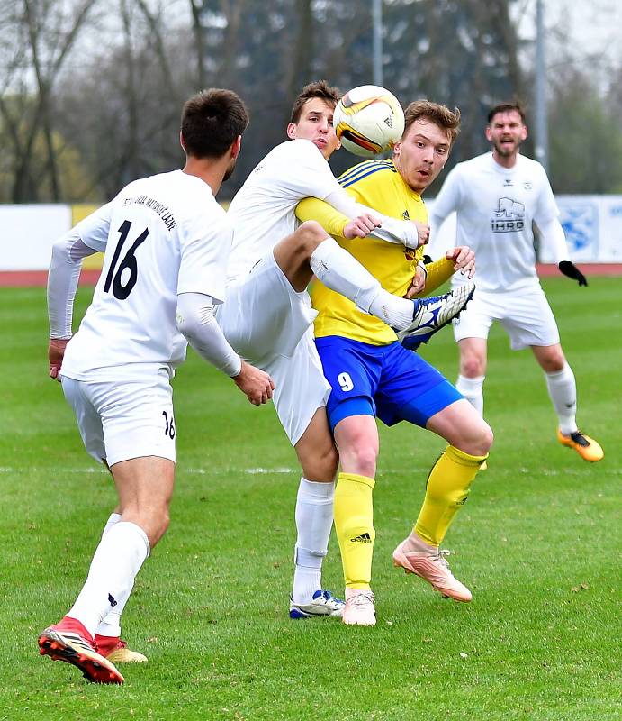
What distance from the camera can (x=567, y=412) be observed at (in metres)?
17.0

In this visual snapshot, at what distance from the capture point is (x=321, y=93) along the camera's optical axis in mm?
10625

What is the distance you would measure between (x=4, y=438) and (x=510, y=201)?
184 inches

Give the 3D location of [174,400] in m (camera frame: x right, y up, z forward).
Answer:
(-1.33, -0.39, 22.75)

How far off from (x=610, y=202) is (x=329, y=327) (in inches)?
1773

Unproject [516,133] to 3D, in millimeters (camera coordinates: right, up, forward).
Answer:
(1449, 1599, 16562)

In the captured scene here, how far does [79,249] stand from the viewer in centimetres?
891

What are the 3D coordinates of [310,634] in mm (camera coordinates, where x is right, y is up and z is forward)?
(-4, -1067, 9156)

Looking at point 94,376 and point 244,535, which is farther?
point 244,535

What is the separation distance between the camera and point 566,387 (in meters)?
16.9

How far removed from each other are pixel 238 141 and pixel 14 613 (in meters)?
2.42

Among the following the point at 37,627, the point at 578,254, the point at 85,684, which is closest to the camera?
the point at 85,684

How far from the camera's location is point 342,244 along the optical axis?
9961 mm

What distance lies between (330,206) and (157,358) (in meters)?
1.54

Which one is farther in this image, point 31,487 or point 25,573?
point 31,487

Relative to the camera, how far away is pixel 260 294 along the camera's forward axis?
9.23m

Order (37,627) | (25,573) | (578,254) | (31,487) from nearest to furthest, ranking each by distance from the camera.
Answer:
(37,627) < (25,573) < (31,487) < (578,254)

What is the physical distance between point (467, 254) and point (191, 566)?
2375 mm

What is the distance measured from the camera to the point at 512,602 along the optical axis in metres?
9.93

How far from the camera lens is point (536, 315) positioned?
55.1 feet

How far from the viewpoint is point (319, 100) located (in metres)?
10.5

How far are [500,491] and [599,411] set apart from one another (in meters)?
6.26
